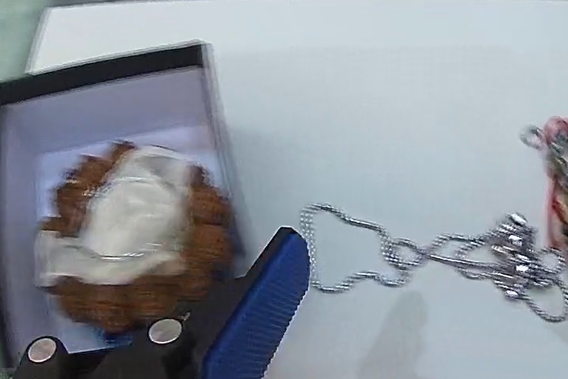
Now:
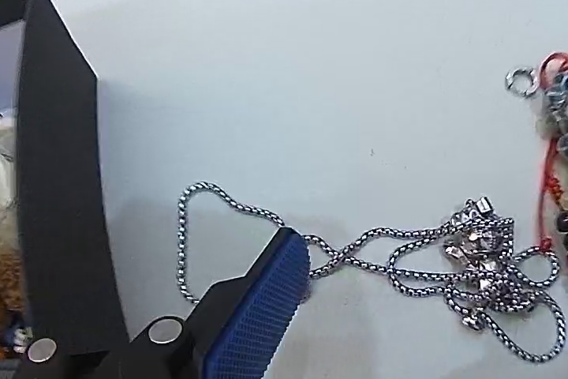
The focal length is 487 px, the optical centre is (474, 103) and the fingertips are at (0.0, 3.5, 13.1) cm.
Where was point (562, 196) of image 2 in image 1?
[564, 213]
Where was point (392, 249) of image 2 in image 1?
[459, 248]
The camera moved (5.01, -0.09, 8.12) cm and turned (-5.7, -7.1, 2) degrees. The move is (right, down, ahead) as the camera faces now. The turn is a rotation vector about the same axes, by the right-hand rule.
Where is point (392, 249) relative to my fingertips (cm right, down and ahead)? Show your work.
In image 1: (459, 248)
Lens distortion: small
Corrected for the turn = (459, 248) rotated by (5.7, 7.1, -2) degrees = (523, 196)
Shift in x = 523 - 392 = 131 px
Pixels from centre = 523 - 474 = 49 px
Depth = (focal length · move right - pixels from centre · move ahead) / shift = (487 · 5.01 - 49 · 8.12) / 131 = (2439.87 - 397.88) / 131 = 2041.99 / 131 = 15.6 cm
Right of the camera ≈ -2.7 cm
Down from the camera ≈ 4.9 cm
From the fingertips = (right, down, depth) - fingertips = (-2.7, 4.9, 15.6) - (0.0, 3.5, 13.1) = (-2.7, 1.4, 2.5) cm
Between the fingers? no
